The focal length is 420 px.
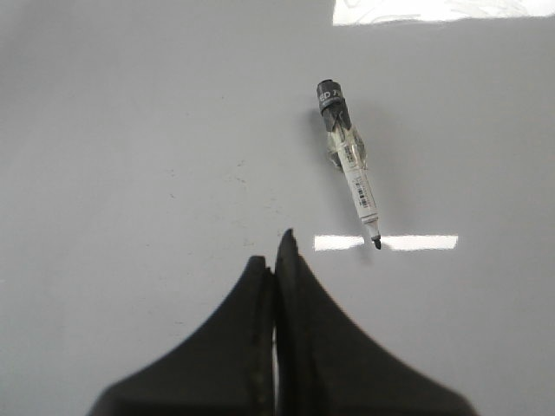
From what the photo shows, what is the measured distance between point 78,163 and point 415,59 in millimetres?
296

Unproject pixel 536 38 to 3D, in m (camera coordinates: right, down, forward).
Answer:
(0.219, -0.127, 0.363)

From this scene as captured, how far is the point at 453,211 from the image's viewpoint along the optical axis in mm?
336

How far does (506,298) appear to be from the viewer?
1.057 ft

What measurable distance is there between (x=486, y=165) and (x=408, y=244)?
9.1 centimetres

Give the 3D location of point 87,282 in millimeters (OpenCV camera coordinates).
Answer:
(-149, 73, 333)

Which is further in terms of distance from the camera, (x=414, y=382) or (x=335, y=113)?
(x=335, y=113)

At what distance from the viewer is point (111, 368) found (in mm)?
320

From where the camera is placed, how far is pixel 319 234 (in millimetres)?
336

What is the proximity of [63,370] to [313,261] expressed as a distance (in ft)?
0.67

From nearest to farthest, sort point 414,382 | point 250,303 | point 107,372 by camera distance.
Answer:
point 414,382
point 250,303
point 107,372

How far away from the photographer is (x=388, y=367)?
0.07m

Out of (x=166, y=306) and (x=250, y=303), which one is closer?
(x=250, y=303)

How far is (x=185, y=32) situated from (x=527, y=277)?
0.34 metres

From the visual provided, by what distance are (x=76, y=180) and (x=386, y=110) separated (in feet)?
0.86

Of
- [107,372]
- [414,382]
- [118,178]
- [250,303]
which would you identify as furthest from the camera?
[118,178]

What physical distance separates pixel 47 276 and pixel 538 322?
0.38 m

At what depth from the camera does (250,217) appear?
1.118ft

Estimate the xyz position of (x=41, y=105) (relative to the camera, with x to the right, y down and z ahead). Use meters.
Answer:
(-0.202, -0.071, 0.366)

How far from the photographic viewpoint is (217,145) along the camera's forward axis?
13.95 inches

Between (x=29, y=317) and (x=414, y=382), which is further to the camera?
(x=29, y=317)

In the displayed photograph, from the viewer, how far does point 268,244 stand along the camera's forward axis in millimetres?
335

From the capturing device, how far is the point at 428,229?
0.33 metres
